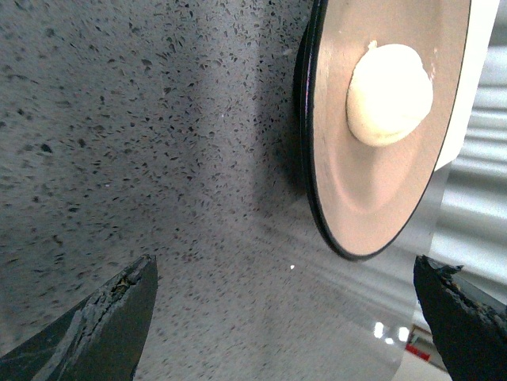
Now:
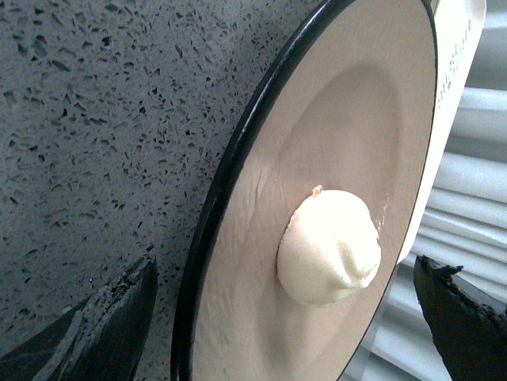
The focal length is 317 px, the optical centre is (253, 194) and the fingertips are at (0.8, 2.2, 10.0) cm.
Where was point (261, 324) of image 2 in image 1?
[339, 162]
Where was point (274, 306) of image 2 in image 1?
[348, 150]
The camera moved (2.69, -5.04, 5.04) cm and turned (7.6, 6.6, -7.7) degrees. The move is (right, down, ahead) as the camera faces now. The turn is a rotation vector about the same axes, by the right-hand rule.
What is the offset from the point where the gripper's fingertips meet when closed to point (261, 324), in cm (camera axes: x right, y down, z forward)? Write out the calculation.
Same point in image 1: (339, 162)
Lens distortion: small
Corrected for the turn = (339, 162) rotated by (-7.6, -6.6, 7.7) degrees = (301, 213)
Parallax in y = 213 - 324 = -111 px
Pixels from centre = 213 - 194 = 19 px
Depth = (focal length * move down - pixels from centre * move ahead) / parallax = (317 * (-5.04) - 19 * 5.04) / (-111) = (-1597.68 - 95.76) / (-111) = -1693.44 / (-111) = 15.3 cm
Right of the camera = (x - centre x) * depth / focal length = (261 - 253) * 15.3 / 317 = 0.4 cm
Down from the camera = (y - centre y) * depth / focal length = (324 - 194) * 15.3 / 317 = 6.3 cm
Offset = (right, down, depth) - fingertips = (0.4, 6.3, 15.3) - (0.8, 2.2, 10.0) = (-0.4, 4.1, 5.3) cm
Between the fingers? no
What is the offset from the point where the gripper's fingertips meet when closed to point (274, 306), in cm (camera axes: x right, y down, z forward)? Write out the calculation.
Same point in image 1: (348, 150)
Lens distortion: small
Corrected for the turn = (348, 150) rotated by (-7.6, -6.6, 7.7) degrees = (311, 203)
Parallax in y = 203 - 306 = -103 px
Pixels from centre = 203 - 194 = 9 px
Depth = (focal length * move down - pixels from centre * move ahead) / parallax = (317 * (-5.04) - 9 * 5.04) / (-103) = (-1597.68 - 45.36) / (-103) = -1643.04 / (-103) = 16.0 cm
Right of the camera = (x - centre x) * depth / focal length = (274 - 253) * 16.0 / 317 = 1.1 cm
Down from the camera = (y - centre y) * depth / focal length = (306 - 194) * 16.0 / 317 = 5.7 cm
Offset = (right, down, depth) - fingertips = (1.1, 5.7, 16.0) - (0.8, 2.2, 10.0) = (0.3, 3.5, 6.0) cm
Between the fingers? no
